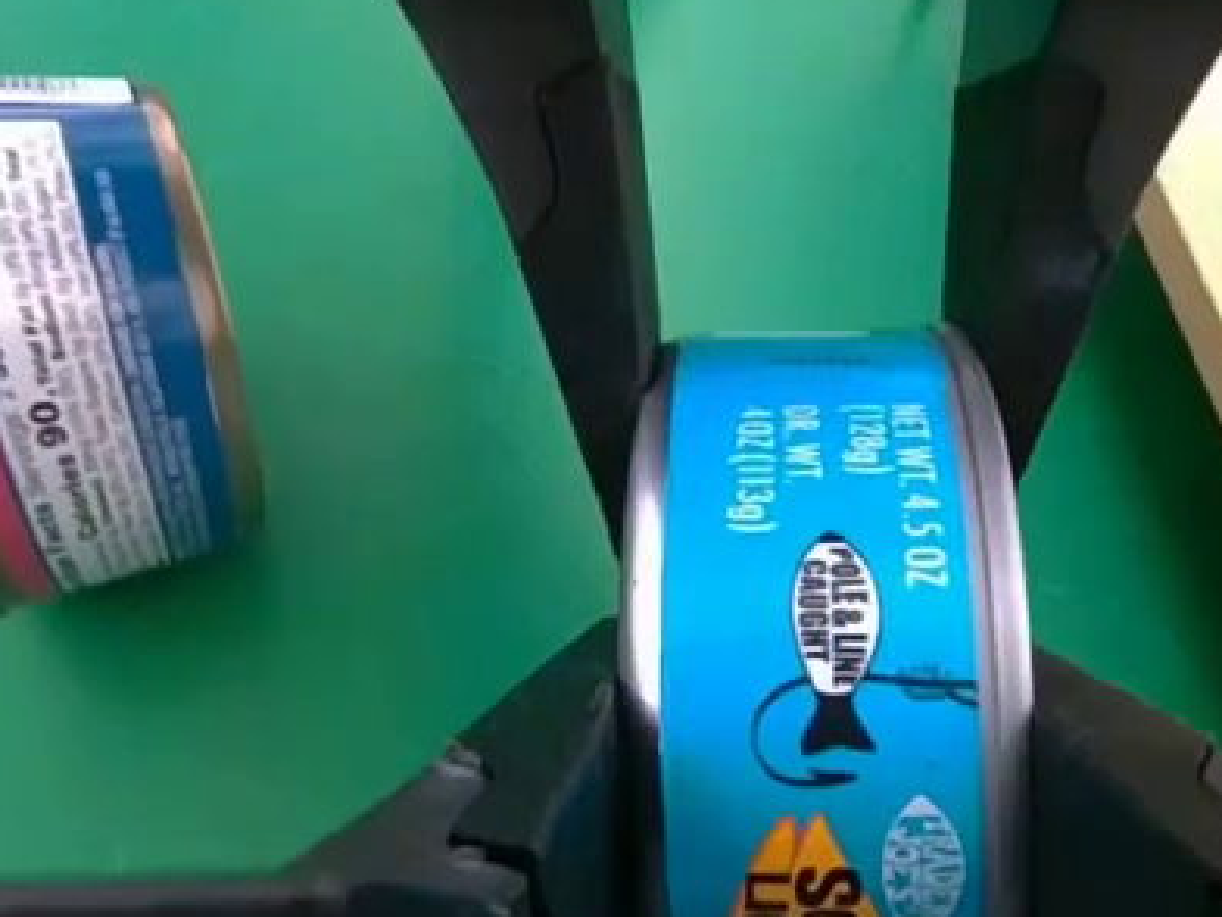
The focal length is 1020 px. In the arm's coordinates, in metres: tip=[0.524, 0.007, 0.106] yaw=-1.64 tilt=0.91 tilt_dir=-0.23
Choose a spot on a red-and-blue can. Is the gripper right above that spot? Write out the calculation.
Red-and-blue can: pixel (26, 338)
Where the gripper would land: (794, 662)
Error right in the picture ≈ -0.096 m
Error up in the picture ≈ 0.044 m
Picture right, in the arm's axes = (cos(yaw), sin(yaw)) = (cos(-1.64), sin(-1.64)) = (-0.069, -0.998)
Picture up, in the arm's axes = (-sin(yaw), cos(yaw)) = (0.998, -0.069)
Move = error right × picture right + error up × picture up = -0.096 × (-0.069, -0.998) + 0.044 × (0.998, -0.069) = (0.051, 0.093) m
Target = tip + move = (0.524, 0.007) + (0.051, 0.093) = (0.575, 0.100) m
Distance to move = √(0.051² + 0.093²) = 0.106 m
Lined up (within 0.02 m)? 0.106 ≥ 0.02, so no
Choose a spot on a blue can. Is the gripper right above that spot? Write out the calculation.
Blue can: pixel (837, 681)
Where the gripper would land: (794, 662)
Error right in the picture ≈ -0.003 m
Error up in the picture ≈ -0.010 m
Picture right, in the arm's axes = (cos(yaw), sin(yaw)) = (cos(-1.64), sin(-1.64)) = (-0.069, -0.998)
Picture up, in the arm's axes = (-sin(yaw), cos(yaw)) = (0.998, -0.069)
Move = error right × picture right + error up × picture up = -0.003 × (-0.069, -0.998) + (-0.010) × (0.998, -0.069) = (-0.010, 0.004) m
Target = tip + move = (0.524, 0.007) + (-0.010, 0.004) = (0.514, 0.011) m
Distance to move = √((-0.010)² + 0.004²) = 0.011 m
Lined up (within 0.02 m)? 0.011 < 0.02, so yes
